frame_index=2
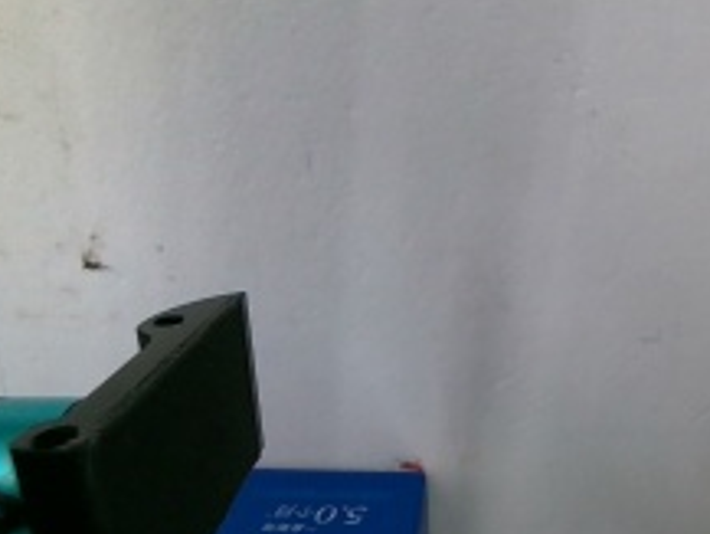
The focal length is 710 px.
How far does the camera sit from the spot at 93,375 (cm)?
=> ~28.3 cm
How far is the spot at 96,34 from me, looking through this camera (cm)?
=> ~24.6 cm
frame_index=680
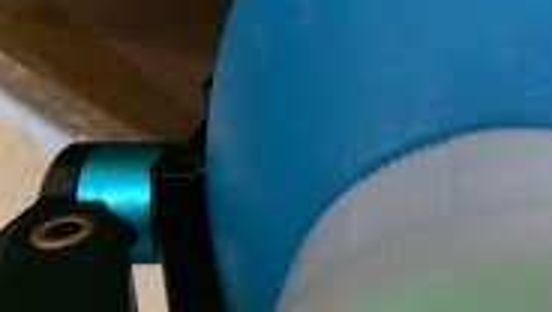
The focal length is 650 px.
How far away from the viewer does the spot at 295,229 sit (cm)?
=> ~8.5 cm
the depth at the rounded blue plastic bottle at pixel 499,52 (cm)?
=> ~7.4 cm
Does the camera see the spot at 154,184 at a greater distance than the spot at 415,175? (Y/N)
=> Y
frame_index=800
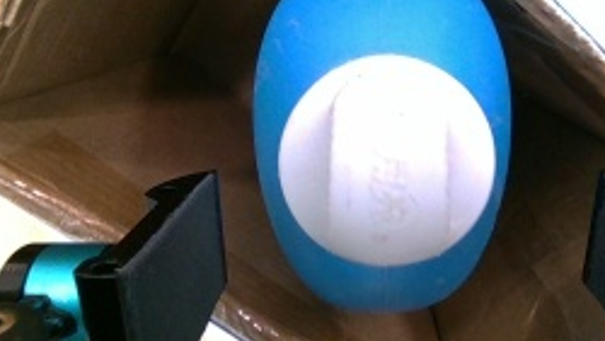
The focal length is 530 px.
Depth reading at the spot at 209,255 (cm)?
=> ~9.4 cm
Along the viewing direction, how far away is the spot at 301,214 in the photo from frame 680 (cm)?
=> ~8.4 cm
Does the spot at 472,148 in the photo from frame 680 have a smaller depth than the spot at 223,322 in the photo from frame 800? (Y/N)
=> Y
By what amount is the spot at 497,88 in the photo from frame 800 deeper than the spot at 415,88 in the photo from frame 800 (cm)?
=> ~2.5 cm
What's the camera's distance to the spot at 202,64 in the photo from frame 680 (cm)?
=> ~16.2 cm
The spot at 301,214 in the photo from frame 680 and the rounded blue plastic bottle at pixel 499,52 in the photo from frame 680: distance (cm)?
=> ~3.2 cm
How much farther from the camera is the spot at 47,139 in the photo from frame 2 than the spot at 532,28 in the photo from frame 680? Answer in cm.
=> 18.5 cm
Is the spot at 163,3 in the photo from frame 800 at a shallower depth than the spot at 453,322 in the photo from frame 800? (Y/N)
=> N
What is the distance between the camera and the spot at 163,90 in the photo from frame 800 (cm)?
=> ~20.8 cm
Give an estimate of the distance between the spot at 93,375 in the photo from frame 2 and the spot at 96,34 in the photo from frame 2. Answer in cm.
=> ~12.0 cm
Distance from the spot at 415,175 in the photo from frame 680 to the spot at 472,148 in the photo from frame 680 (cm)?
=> ~0.7 cm
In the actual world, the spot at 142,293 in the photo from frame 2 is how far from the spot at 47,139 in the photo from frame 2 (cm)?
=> ~5.8 cm
